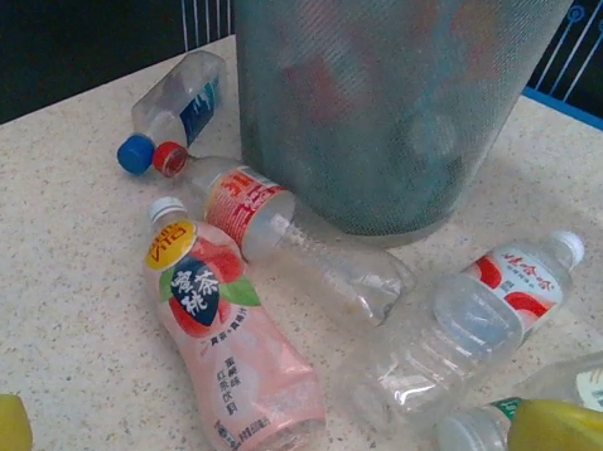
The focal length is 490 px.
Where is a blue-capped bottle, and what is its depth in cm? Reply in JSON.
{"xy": [177, 107], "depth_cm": 45.8}
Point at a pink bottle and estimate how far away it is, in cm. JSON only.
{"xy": [257, 391], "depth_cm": 26.0}
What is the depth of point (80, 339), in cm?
34.8
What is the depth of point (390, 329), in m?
0.31
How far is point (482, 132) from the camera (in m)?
0.33
